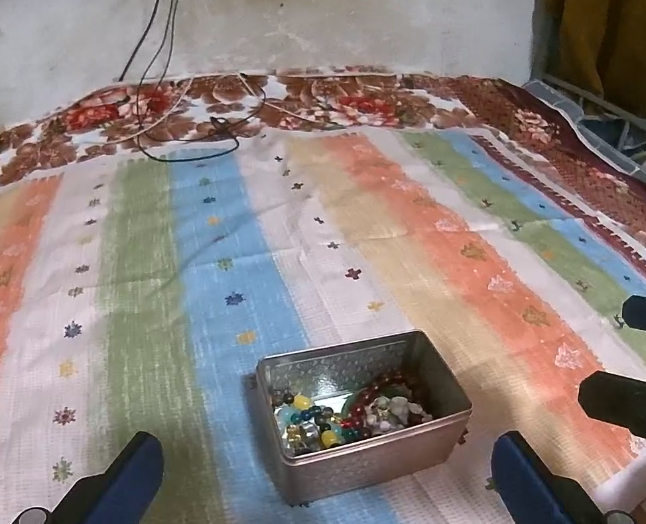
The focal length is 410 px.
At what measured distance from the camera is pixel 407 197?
665 millimetres

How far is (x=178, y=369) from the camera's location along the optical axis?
354 mm

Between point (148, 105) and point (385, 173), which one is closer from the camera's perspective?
point (385, 173)

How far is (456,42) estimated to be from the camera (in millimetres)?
1142

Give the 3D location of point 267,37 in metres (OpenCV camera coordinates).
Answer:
(-0.148, -0.618, 0.985)

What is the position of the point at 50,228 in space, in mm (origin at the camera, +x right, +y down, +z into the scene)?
(-425, -69, 536)

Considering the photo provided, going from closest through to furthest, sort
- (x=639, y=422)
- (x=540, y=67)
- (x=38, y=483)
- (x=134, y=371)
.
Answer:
(x=639, y=422)
(x=38, y=483)
(x=134, y=371)
(x=540, y=67)

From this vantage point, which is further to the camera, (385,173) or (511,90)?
(511,90)

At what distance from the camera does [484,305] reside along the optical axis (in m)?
0.46

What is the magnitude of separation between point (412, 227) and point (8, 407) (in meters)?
0.56

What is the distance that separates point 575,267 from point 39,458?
2.376ft

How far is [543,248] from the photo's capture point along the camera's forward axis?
0.59m

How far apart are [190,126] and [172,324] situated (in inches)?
23.90

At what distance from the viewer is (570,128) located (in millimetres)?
1095

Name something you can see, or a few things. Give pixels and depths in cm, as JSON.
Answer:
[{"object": "striped pastel cloth", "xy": [212, 258], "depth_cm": 49.4}, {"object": "brown floral blanket", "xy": [253, 108], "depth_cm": 92.7}, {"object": "small rectangular silver metal tin", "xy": [365, 416], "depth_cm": 32.8}]

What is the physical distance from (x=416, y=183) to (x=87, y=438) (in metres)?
0.64

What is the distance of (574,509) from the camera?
6.2cm

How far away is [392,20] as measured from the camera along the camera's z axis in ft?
3.45
